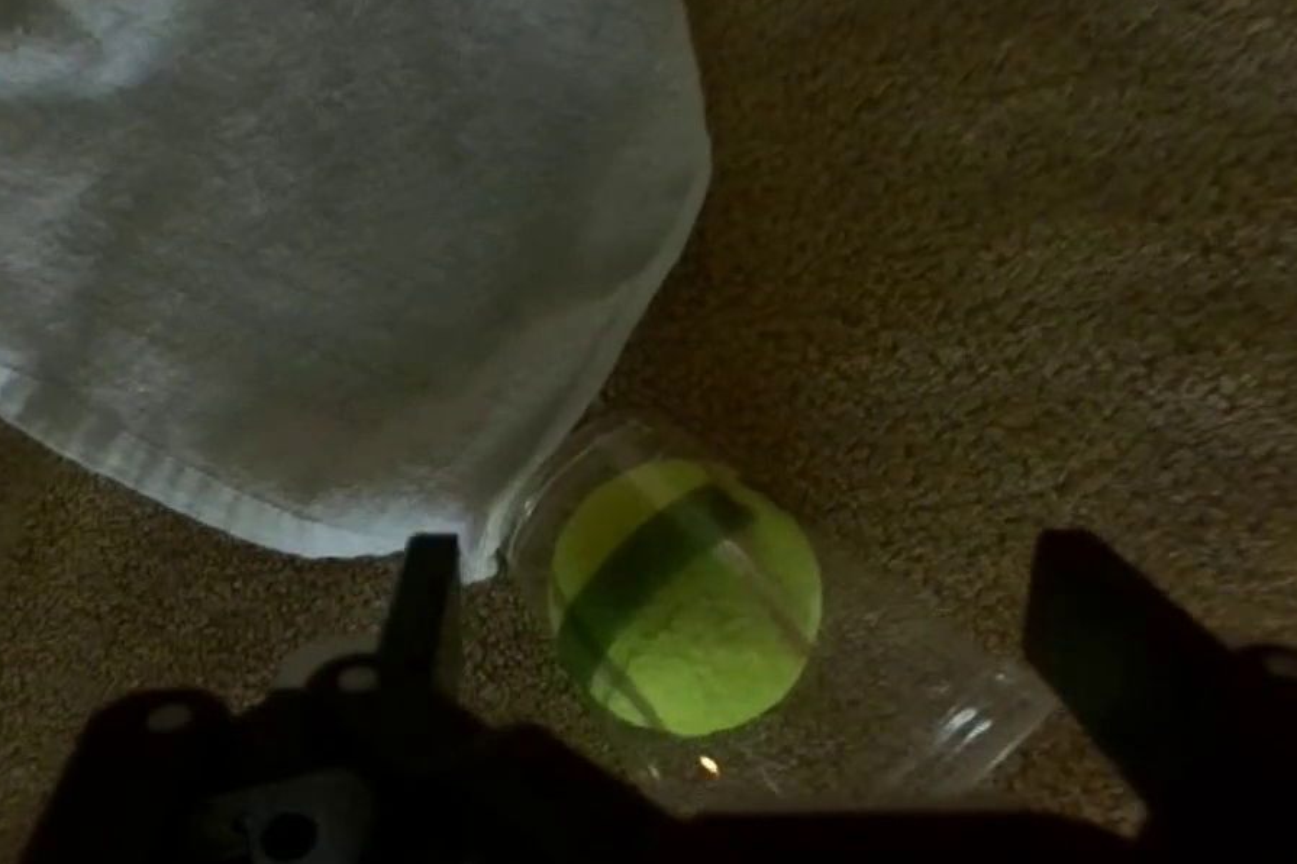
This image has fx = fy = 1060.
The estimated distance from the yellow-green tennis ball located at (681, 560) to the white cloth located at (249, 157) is 0.195 metres.
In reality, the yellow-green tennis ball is 0.063 metres wide.
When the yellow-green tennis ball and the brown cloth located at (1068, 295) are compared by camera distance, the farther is the brown cloth.
